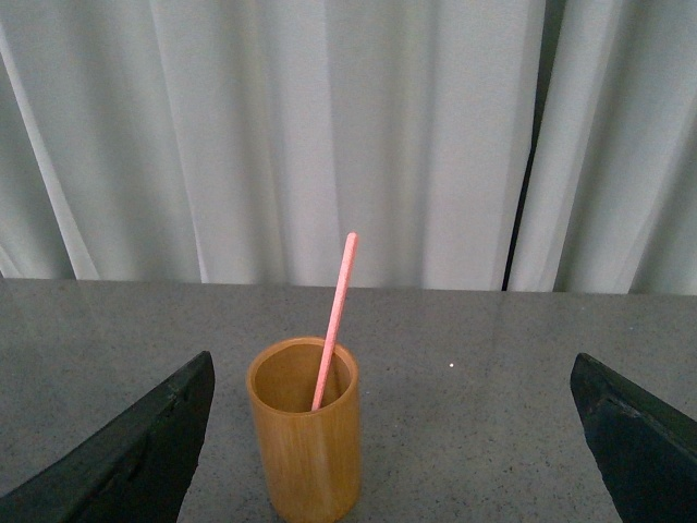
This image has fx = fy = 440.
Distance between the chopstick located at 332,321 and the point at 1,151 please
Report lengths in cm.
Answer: Approximately 57.4 cm.
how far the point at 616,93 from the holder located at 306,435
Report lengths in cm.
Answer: I'd say 53.9 cm.
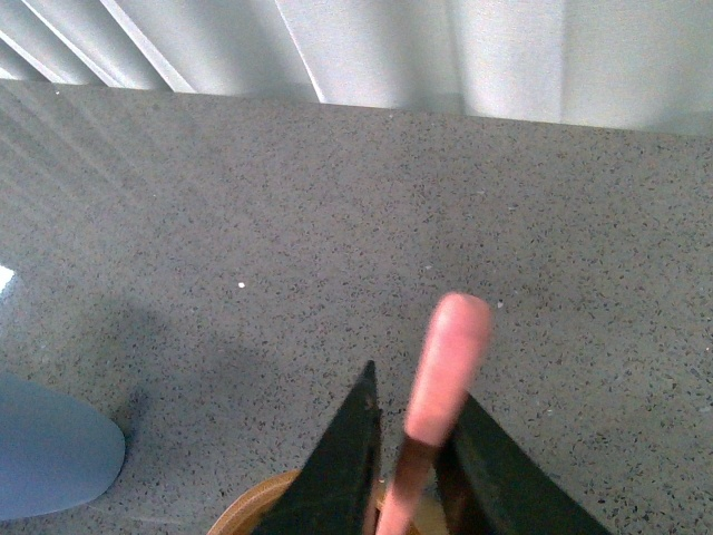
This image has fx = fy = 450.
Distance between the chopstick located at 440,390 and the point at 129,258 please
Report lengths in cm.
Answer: Approximately 39.6 cm.
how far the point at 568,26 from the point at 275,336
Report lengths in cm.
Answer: I'd say 26.9 cm.
